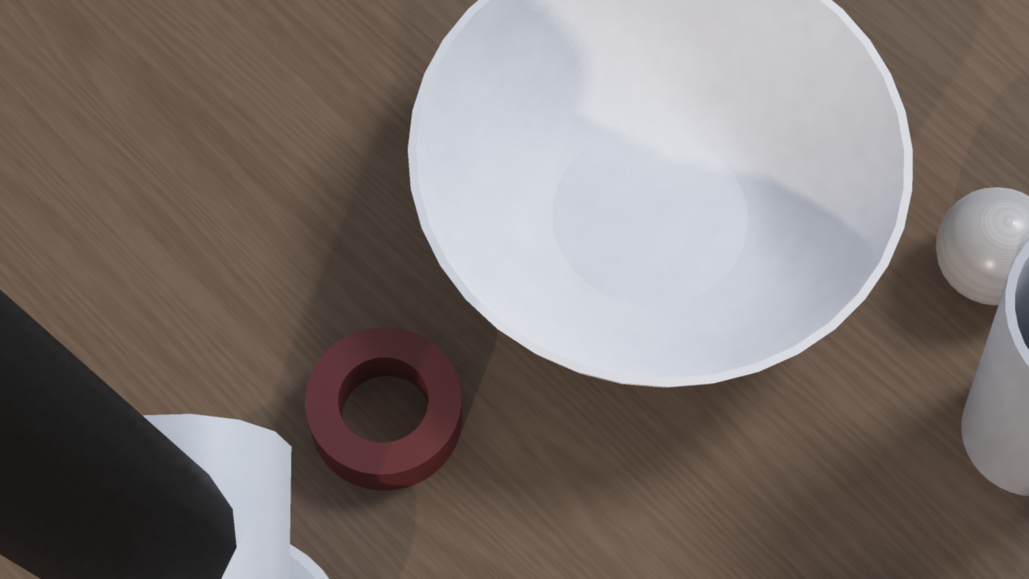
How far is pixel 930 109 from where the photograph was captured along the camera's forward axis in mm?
776

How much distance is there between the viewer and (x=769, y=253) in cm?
74.5

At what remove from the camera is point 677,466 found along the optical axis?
719 mm

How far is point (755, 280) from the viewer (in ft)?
2.43

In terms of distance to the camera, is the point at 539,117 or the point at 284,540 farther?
the point at 539,117

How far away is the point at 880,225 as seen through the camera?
705mm

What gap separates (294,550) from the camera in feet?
2.21

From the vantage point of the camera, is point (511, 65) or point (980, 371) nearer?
point (980, 371)

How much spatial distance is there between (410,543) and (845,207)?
198 mm

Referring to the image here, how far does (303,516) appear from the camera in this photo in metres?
0.71

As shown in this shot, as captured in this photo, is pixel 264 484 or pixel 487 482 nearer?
pixel 264 484

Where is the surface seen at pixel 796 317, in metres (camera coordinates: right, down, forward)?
(0.100, 0.010, 0.711)

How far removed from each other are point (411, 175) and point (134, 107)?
0.450ft

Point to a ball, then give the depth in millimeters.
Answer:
[983, 242], 711 millimeters

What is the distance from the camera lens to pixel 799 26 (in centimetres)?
74.1

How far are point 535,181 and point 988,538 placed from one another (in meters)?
0.21

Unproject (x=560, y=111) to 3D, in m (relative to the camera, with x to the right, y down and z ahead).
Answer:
(0.017, -0.068, 0.764)

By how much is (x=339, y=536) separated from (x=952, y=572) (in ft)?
0.71
